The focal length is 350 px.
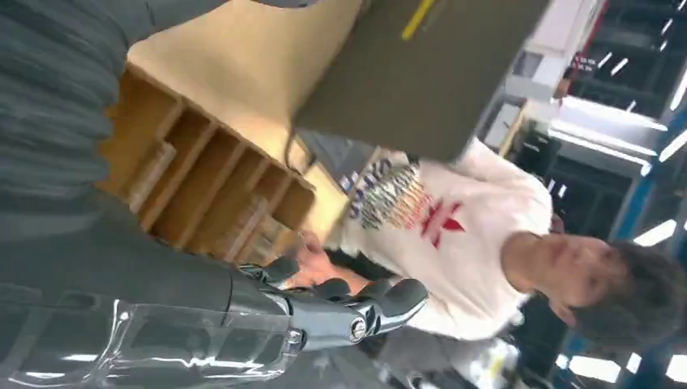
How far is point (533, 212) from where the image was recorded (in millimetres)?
792

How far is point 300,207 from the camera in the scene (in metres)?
0.318

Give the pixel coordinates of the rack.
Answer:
(202, 177)

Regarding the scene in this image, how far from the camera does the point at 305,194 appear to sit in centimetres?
31.9

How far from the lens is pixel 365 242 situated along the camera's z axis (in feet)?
3.193

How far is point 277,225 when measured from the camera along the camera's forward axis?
305mm
